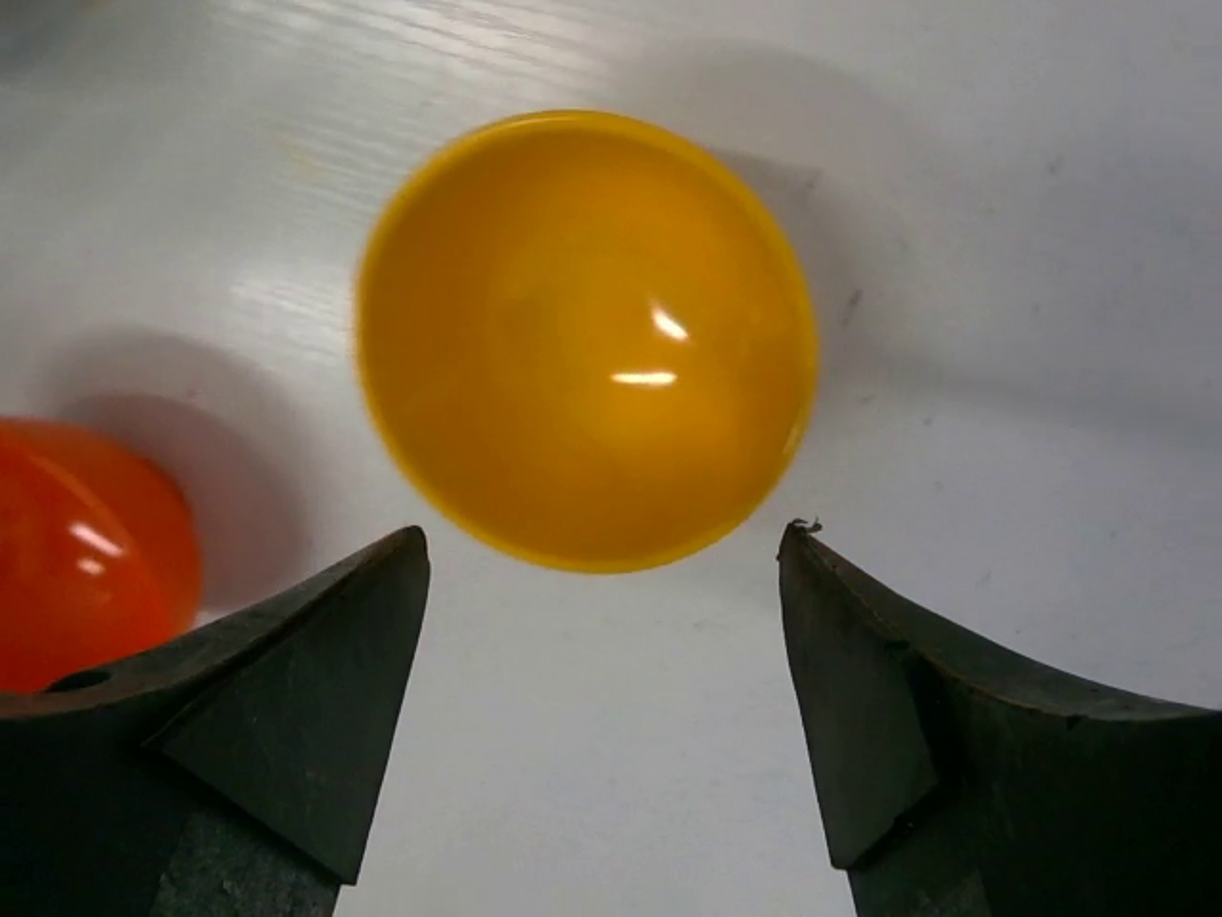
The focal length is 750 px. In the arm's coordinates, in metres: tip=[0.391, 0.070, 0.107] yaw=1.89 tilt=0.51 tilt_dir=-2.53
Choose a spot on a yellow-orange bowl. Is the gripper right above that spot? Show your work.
Yellow-orange bowl: at (587, 342)
Spot straight below the gripper: (649, 429)
Gap right in the image ≈ -0.019 m
Gap up in the image ≈ 0.022 m
Image right, in the arm's axes = (cos(yaw), sin(yaw)) = (cos(1.89), sin(1.89)) = (-0.314, 0.949)
Image up, in the arm's axes = (-sin(yaw), cos(yaw)) = (-0.949, -0.314)
Move = gap right · image right + gap up · image up = -0.019 · (-0.314, 0.949) + 0.022 · (-0.949, -0.314) = (-0.015, -0.025) m
New position = tip + move = (0.391, 0.070) + (-0.015, -0.025) = (0.376, 0.045) m
Length of the move = √((-0.015)² + (-0.025)²) = 0.029 m
Lined up (within 0.02 m)? 0.029 ≥ 0.02, so no
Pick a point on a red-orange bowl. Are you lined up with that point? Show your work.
Red-orange bowl: at (86, 545)
Spot straight below the gripper: (649, 429)
Gap right in the image ≈ -0.210 m
Gap up in the image ≈ -0.060 m
Image right, in the arm's axes = (cos(yaw), sin(yaw)) = (cos(1.89), sin(1.89)) = (-0.314, 0.949)
Image up, in the arm's axes = (-sin(yaw), cos(yaw)) = (-0.949, -0.314)
Move = gap right · image right + gap up · image up = -0.210 · (-0.314, 0.949) + (-0.060) · (-0.949, -0.314) = (0.123, -0.180) m
New position = tip + move = (0.391, 0.070) + (0.123, -0.180) = (0.514, -0.110) m
Length of the move = √(0.123² + (-0.180)²) = 0.218 m
Lined up (within 0.02 m)? 0.218 ≥ 0.02, so no
